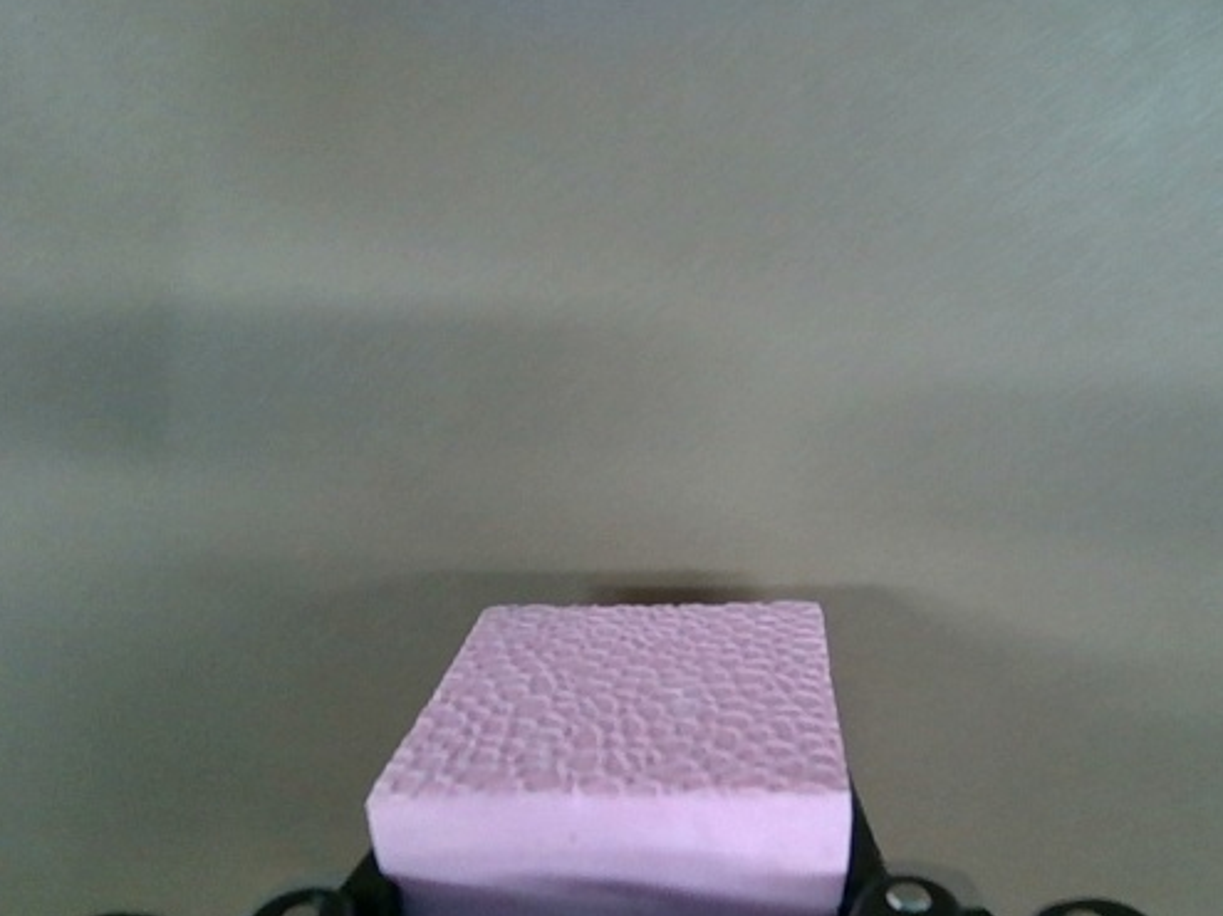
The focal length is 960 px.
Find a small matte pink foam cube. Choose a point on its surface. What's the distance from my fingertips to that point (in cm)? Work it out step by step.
Where the fingertips would meet: at (638, 803), depth ≈ 16.4 cm
Small matte pink foam cube: at (610, 808), depth ≈ 11.8 cm
Ahead = object depth − fingertip depth = 11.8 − 16.4 = -4.6 cm
Right of the fingertips ≈ -0.1 cm
Down from the fingertips ≈ -1.6 cm
Total distance = √(ahead² + right² + down²) = √((-4.6)² + (-0.1)² + (-1.6)²) = 4.9 cm
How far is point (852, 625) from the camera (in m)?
0.201
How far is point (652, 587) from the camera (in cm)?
20.3
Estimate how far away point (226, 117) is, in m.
0.188
